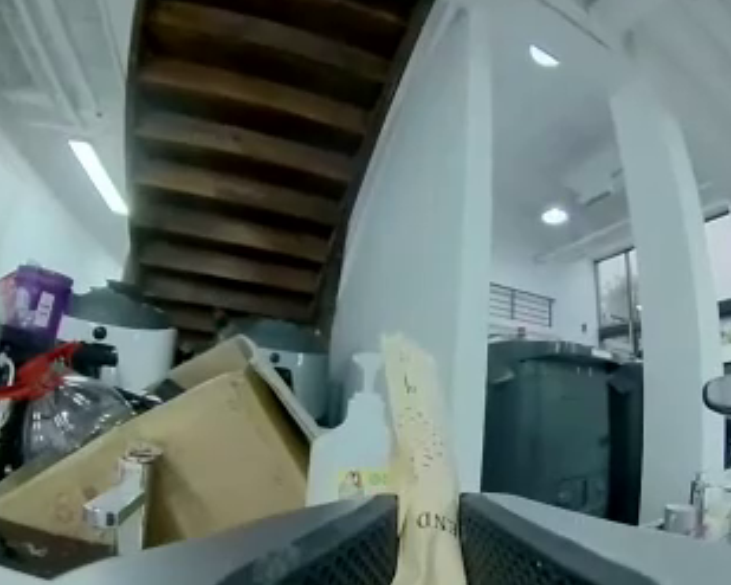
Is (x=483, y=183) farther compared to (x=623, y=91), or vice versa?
(x=623, y=91)

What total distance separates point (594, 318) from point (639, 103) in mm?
5044

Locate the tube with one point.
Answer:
[412,463]

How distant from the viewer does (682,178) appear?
3.677 ft

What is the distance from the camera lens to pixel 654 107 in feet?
4.005

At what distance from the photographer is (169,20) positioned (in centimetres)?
138.8

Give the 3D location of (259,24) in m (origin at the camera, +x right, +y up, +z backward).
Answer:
(-0.543, 1.259, -1.502)

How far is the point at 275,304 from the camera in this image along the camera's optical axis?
2.584 meters

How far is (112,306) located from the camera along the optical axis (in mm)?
1320

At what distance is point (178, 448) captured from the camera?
0.465m

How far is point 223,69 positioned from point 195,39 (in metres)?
0.209

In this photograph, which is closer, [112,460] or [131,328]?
[112,460]

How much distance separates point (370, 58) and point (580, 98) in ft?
8.002

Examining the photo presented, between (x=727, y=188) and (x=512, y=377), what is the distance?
263.7cm

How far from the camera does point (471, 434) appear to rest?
0.834 meters

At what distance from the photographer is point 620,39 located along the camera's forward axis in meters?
1.272

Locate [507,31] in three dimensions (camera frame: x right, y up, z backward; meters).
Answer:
(0.587, 1.189, -1.336)

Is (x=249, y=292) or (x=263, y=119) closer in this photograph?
(x=263, y=119)
